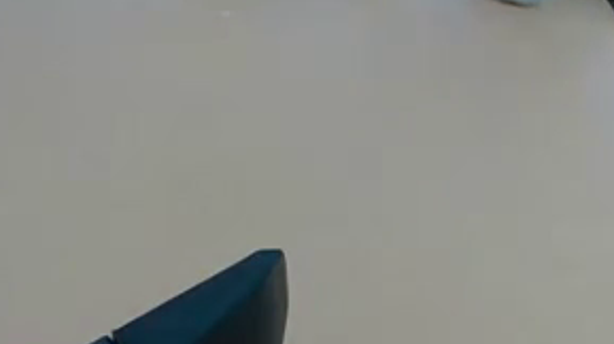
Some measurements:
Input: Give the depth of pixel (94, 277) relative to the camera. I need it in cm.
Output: roughly 27.0 cm
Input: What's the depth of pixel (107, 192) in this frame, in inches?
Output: roughly 12.0 in
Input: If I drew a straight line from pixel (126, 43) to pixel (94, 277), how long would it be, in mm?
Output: roughly 169 mm
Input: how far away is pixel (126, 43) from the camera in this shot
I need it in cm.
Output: roughly 39.8 cm
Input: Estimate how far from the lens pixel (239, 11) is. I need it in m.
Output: roughly 0.445 m
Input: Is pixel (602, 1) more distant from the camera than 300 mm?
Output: yes
